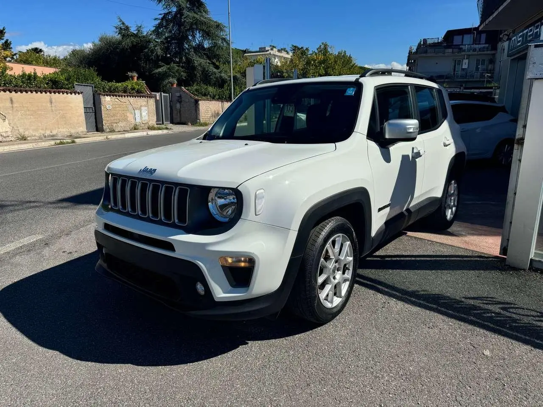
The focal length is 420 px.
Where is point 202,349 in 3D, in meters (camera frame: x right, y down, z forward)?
(-0.46, 0.98, 2.80)

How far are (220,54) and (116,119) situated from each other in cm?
1802

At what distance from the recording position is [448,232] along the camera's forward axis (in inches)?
212

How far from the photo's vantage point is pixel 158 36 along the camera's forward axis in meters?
37.7

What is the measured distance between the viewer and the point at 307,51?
204 feet

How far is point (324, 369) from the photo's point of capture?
2584mm

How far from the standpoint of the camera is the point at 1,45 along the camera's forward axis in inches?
1419

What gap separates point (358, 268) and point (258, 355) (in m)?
1.73

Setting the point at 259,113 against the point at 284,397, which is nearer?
the point at 284,397

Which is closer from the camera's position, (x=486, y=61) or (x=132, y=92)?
(x=132, y=92)

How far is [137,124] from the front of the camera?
25.8 meters

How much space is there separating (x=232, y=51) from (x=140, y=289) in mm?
44836

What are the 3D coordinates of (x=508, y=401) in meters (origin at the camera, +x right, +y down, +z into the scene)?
(1.30, 1.09, 2.30)

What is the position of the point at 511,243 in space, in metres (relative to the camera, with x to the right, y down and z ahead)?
(2.38, 0.40, 4.16)

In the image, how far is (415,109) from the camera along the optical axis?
437cm

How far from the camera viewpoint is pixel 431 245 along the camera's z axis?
4.86m

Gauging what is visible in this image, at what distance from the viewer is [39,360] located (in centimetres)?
269

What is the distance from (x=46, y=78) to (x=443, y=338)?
21554 mm

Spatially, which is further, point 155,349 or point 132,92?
point 132,92

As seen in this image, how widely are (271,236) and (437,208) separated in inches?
126

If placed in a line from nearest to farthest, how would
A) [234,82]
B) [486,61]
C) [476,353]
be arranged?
[476,353], [234,82], [486,61]

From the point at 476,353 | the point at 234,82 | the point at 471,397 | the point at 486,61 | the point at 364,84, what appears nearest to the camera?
the point at 471,397

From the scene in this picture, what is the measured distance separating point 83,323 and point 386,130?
276 cm
